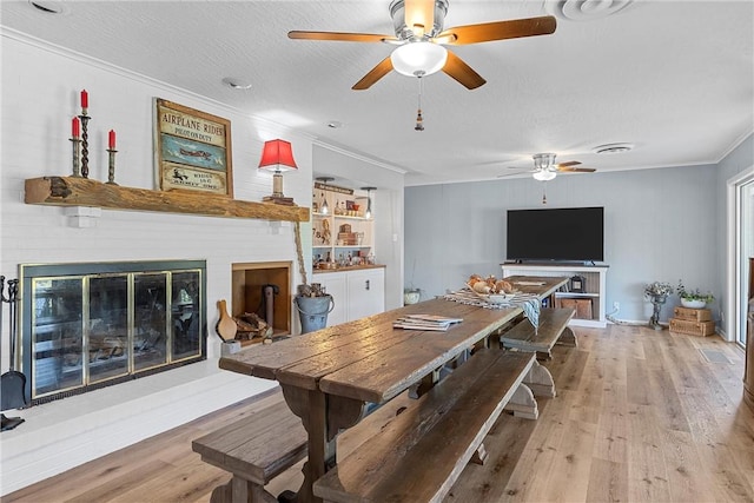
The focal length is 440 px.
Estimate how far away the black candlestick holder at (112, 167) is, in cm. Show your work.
Edge pixels: (112, 149), (111, 184)
True span ≈ 21.4 cm
Apparent span = √((112 − 111)² + (184 − 149)²) = 35 px
Depth = focal length × true span / apparent span = 440 × 21.4 / 35 = 269.0 cm
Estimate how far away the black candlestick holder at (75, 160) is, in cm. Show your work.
Edge pixels: (75, 138), (75, 177)
True span ≈ 22.4 cm
Apparent span = 177 − 138 = 39 px
Depth = focal length × true span / apparent span = 440 × 22.4 / 39 = 252.7 cm
